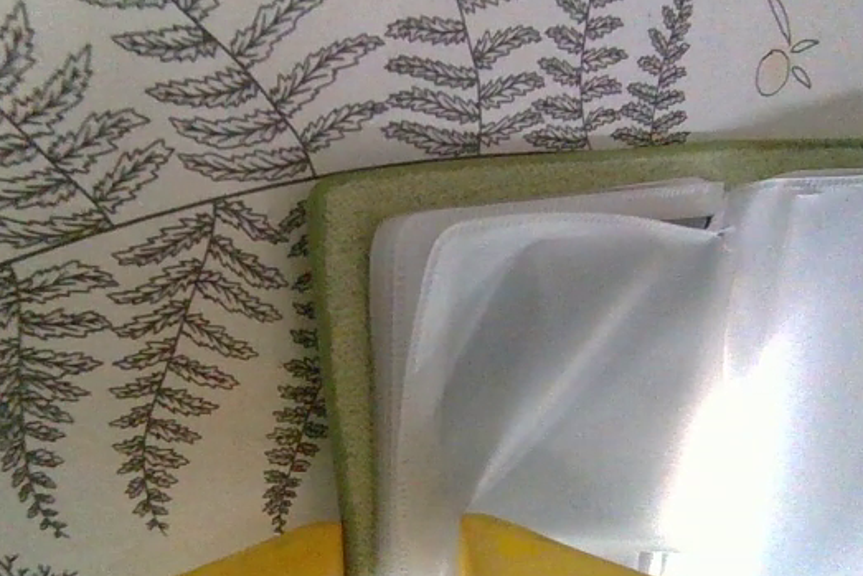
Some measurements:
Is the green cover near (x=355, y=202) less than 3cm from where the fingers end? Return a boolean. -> False
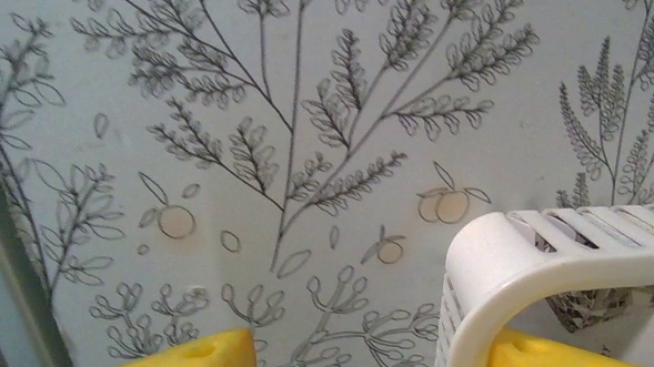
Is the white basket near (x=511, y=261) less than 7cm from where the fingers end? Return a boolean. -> True
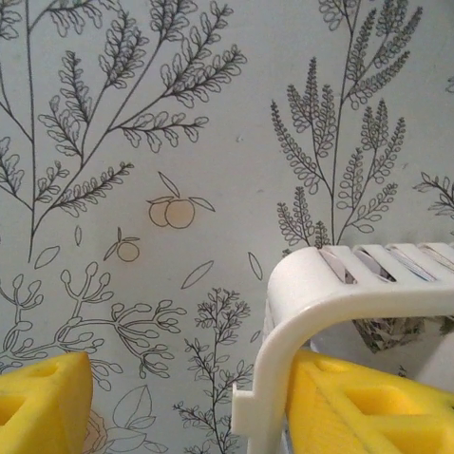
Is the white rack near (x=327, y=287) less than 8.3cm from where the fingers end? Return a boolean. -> True
